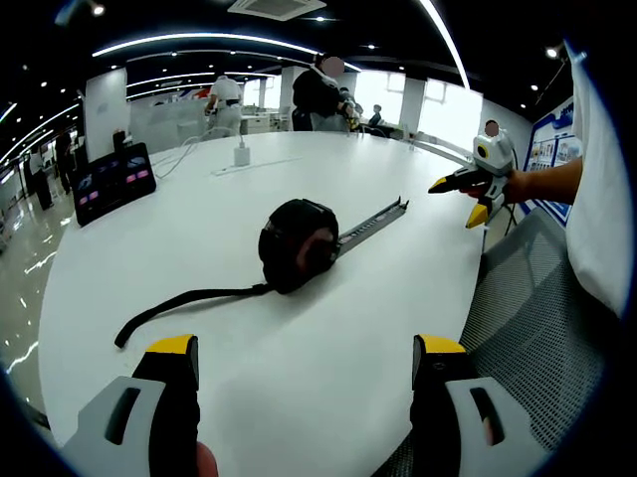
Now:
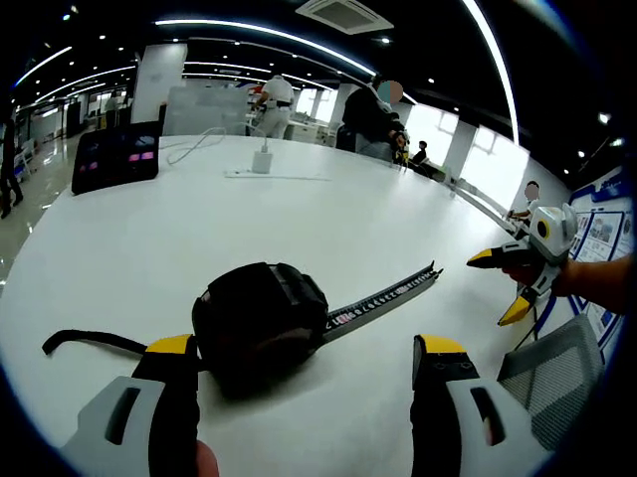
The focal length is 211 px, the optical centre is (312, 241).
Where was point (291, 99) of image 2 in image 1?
[239, 96]
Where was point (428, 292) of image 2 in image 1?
[401, 219]
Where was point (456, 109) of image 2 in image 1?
[401, 68]
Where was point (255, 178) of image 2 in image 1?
[239, 171]
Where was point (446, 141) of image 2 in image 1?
[397, 100]
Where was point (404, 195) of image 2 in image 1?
[367, 156]
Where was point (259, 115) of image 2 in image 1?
[212, 118]
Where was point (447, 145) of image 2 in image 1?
[399, 104]
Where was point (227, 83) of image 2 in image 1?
[171, 96]
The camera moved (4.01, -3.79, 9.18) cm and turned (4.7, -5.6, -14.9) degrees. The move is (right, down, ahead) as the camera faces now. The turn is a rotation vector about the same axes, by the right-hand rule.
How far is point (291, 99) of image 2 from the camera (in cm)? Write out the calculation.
In image 1: (239, 96)
Lens distortion: too large to triangulate
Depth by eye ≈ 221.5 cm
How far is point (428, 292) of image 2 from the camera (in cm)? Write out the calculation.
In image 1: (401, 219)
Lens distortion: too large to triangulate
Depth by eye ≈ 27.0 cm
